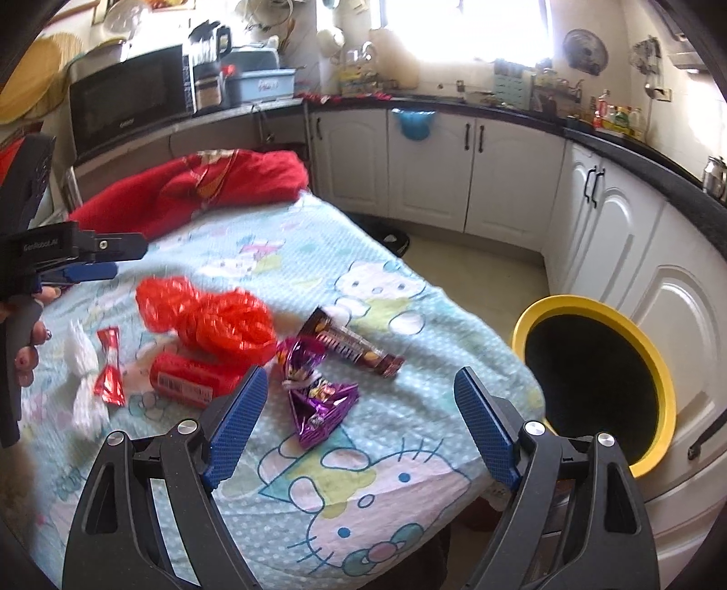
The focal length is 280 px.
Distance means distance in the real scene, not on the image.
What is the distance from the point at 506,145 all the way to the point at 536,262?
60.4 cm

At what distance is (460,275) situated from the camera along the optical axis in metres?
1.220

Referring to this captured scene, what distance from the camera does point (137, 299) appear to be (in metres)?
0.190

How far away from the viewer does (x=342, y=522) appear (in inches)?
4.65

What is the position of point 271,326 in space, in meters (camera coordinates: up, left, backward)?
(-0.022, 0.068, -0.203)

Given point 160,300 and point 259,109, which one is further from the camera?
point 259,109

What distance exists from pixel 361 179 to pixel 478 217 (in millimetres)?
632

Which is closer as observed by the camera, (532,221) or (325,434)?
(325,434)

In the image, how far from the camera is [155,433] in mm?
149

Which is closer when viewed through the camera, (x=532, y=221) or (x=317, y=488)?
(x=317, y=488)

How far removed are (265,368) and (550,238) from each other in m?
1.290

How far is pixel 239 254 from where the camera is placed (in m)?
0.327

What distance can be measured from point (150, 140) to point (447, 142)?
1177 mm

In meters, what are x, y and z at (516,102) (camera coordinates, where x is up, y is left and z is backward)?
(1.130, -0.898, -1.128)

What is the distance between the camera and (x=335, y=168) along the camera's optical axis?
4.610 ft

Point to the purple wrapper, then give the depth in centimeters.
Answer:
[318,400], 16.8 centimeters

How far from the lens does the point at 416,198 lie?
1.327 meters

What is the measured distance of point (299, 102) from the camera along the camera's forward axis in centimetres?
113.1
